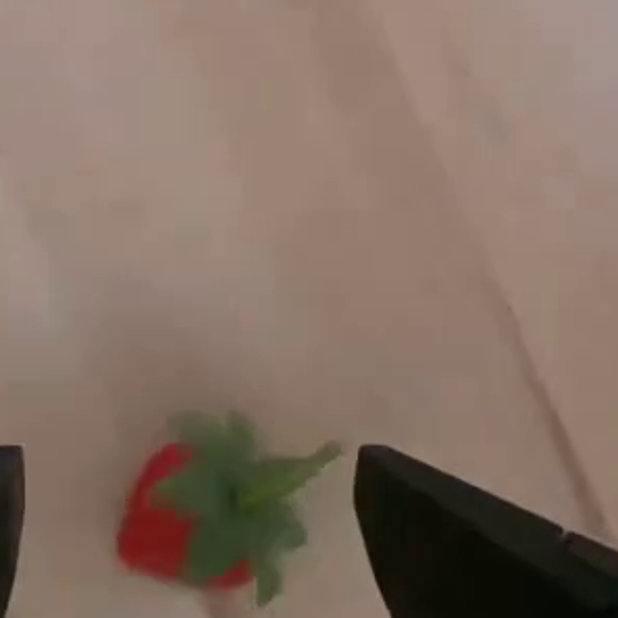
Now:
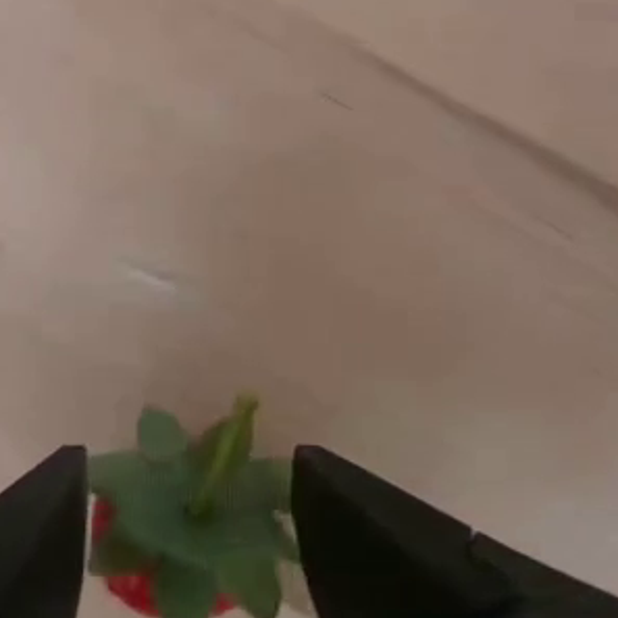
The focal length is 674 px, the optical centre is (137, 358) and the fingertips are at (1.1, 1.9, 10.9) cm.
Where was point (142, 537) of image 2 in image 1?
[188, 504]
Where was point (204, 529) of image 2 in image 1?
[244, 518]
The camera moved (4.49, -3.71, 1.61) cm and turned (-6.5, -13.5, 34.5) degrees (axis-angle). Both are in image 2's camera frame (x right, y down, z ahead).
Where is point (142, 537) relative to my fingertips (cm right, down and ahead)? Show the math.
In image 1: (188, 504)
Lens distortion: small
Corrected for the turn = (188, 504) rotated by (6.5, 13.5, -34.5) degrees = (398, 331)
Parallax in x = 398 - 142 = 256 px
Pixels from centre = 398 - 137 = 261 px
Depth = (focal length · move right - pixels from centre · move ahead) / parallax = (674 · 4.49 - 261 · 1.61) / 256 = (3026.26 - 420.21) / 256 = 2606.05 / 256 = 10.2 cm
Right of the camera = (x - centre x) · depth / focal length = (142 - 137) · 10.2 / 674 = 0.1 cm
Down from the camera = (y - centre y) · depth / focal length = (537 - 358) · 10.2 / 674 = 2.7 cm
Offset = (right, down, depth) - fingertips = (0.1, 2.7, 10.2) - (1.1, 1.9, 10.9) = (-1.0, 0.8, -0.7) cm
If I closed now, would that point be between the fingertips? yes
